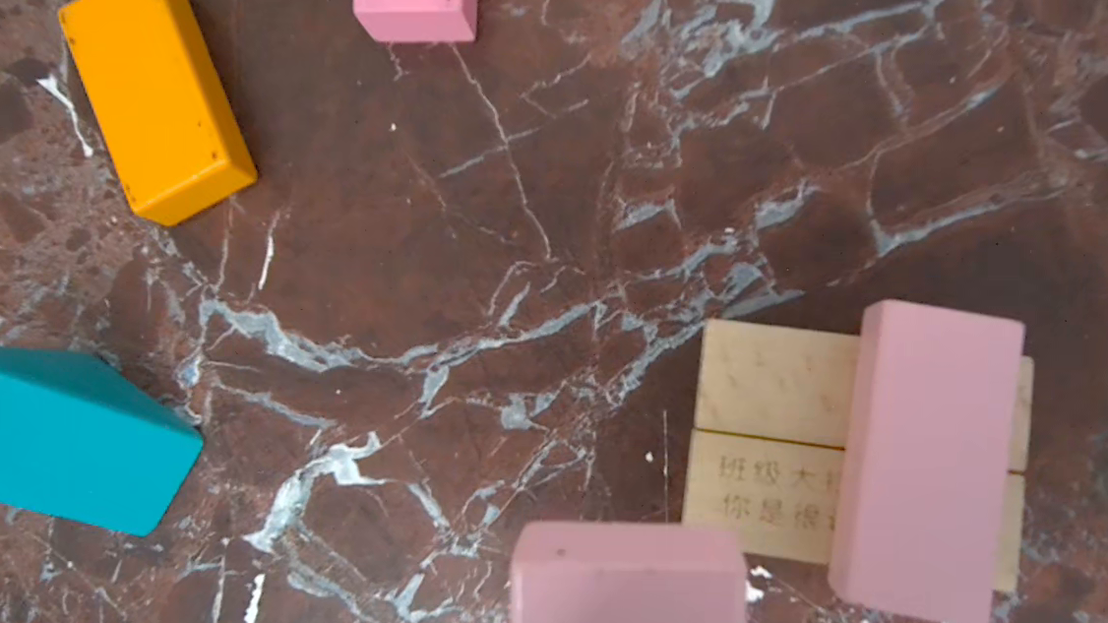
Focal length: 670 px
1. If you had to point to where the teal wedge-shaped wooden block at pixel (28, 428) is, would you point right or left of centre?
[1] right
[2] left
[2] left
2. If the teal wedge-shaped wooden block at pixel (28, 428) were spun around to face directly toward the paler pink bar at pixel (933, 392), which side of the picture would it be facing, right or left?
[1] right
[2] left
[1] right
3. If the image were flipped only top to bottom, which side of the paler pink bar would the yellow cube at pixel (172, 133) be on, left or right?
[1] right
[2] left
[2] left
